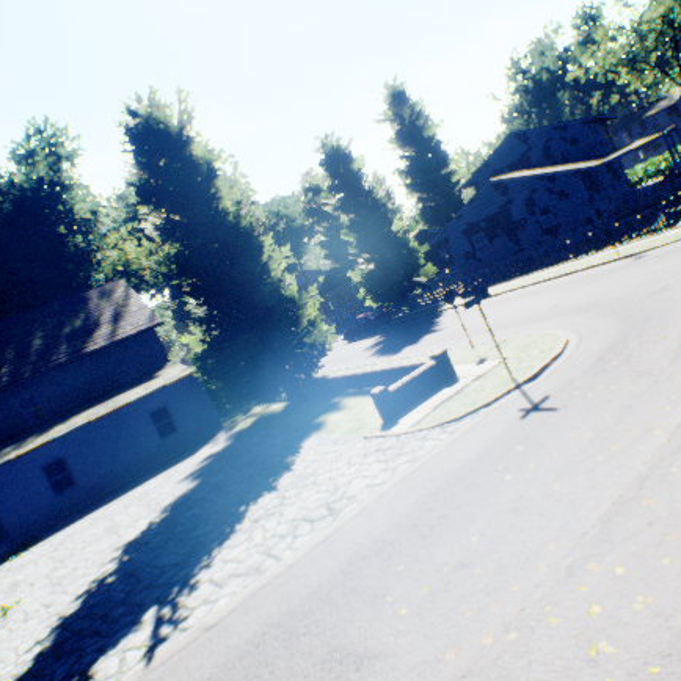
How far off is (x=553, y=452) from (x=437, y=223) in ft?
193

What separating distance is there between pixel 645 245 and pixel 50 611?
24.8 meters

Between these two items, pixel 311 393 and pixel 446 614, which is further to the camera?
pixel 311 393

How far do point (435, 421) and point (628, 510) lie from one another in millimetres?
6238

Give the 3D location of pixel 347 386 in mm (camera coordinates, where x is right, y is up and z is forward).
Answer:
(308, -1881, 21135)

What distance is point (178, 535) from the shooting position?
13408 millimetres

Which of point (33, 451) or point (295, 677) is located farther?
point (33, 451)

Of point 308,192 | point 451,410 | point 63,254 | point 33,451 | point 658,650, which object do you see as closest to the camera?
point 658,650

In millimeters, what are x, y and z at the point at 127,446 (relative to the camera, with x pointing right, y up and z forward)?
(-10365, -5101, 24909)

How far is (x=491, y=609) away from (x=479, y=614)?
0.15 m

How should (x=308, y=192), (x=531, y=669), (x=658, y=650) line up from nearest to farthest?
(x=658, y=650), (x=531, y=669), (x=308, y=192)

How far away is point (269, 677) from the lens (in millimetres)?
6461

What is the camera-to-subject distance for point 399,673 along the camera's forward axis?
5.54 meters

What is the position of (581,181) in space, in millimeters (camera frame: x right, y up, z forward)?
(16417, 10908, 33522)

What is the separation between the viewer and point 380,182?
7241cm

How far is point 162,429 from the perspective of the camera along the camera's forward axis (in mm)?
25975

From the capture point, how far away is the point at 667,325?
38.1ft

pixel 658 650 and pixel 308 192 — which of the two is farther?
pixel 308 192

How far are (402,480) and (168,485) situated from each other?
12756mm

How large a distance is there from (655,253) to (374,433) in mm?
14461

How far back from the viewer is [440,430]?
11829 mm

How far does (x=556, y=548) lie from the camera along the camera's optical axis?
6249 mm

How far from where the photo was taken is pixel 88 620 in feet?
35.4
